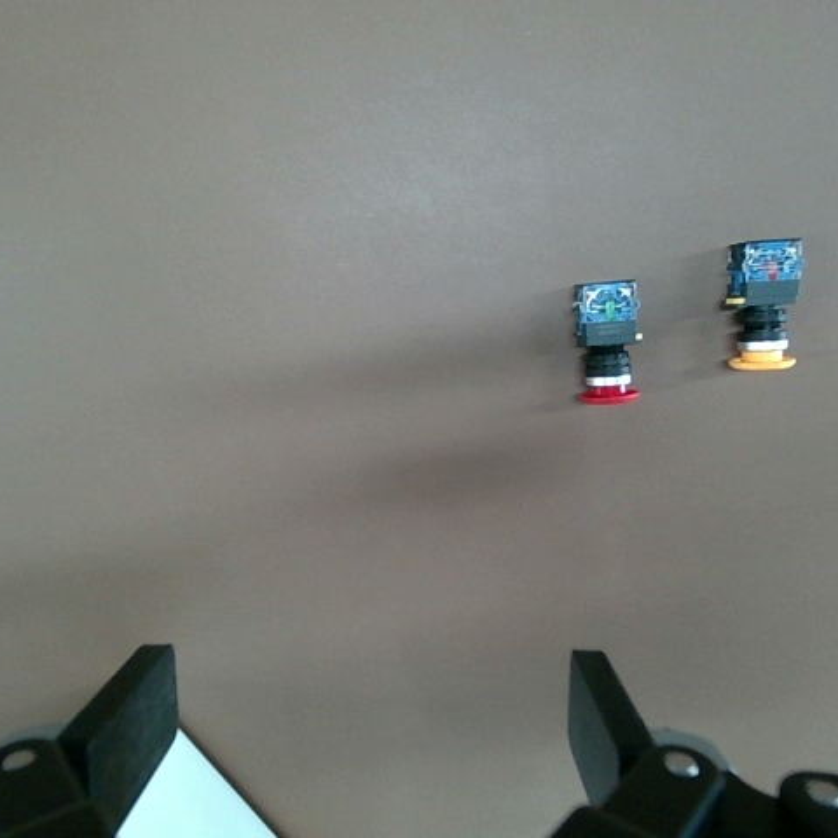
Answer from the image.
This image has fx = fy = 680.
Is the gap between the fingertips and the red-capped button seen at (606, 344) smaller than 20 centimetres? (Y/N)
N
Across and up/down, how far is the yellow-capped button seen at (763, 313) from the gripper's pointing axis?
The sideways and vertical offset from the gripper's axis to the yellow-capped button seen at (763, 313) is 9 inches to the right and 4 inches up.
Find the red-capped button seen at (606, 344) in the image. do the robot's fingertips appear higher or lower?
The robot's fingertips are lower in the image.
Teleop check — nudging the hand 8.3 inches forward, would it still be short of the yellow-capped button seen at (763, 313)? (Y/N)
Y
